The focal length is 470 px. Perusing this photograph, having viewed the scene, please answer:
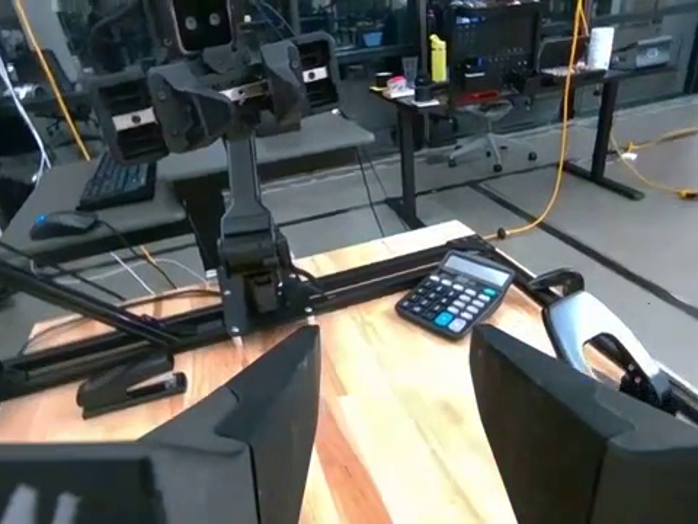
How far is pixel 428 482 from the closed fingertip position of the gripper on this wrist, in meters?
0.394

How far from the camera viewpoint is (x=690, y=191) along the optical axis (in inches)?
113.52

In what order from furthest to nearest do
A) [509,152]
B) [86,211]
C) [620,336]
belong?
[509,152]
[86,211]
[620,336]

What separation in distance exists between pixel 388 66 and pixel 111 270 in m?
2.398

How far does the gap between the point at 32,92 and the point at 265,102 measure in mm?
3549

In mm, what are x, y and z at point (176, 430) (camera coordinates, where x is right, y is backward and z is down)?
(-22, -60, 22)

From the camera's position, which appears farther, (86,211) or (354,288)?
(86,211)

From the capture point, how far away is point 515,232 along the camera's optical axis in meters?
2.690

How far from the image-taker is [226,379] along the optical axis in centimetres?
60.5

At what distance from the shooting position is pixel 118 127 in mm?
308

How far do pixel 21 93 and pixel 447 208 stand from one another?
2867 mm

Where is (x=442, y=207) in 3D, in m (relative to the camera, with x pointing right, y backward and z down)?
(0.622, -3.118, -0.360)

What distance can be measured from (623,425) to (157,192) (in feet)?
3.639

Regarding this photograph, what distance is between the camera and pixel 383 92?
8.576ft

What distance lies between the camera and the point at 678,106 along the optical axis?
14.814 feet

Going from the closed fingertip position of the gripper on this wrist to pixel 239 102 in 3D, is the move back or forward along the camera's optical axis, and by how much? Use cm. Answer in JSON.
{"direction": "forward", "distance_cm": 21.9}

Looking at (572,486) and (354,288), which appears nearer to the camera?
(572,486)

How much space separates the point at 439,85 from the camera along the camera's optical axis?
2.494 m

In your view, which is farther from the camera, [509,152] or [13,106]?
[509,152]

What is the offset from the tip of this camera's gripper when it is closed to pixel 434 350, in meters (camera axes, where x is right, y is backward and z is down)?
(0.098, -0.502, 0.096)

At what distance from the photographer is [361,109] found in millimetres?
3591

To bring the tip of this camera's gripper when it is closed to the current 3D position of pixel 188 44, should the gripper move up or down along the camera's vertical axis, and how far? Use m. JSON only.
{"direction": "up", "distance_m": 0.190}

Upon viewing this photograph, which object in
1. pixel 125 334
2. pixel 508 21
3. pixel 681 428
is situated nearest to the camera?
pixel 681 428

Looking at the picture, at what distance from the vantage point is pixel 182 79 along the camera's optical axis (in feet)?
1.042

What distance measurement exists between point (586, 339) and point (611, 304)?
5.915 feet

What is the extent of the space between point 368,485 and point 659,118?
4.982m

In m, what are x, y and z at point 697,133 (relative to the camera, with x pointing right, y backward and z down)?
(2.897, -3.835, -1.070)
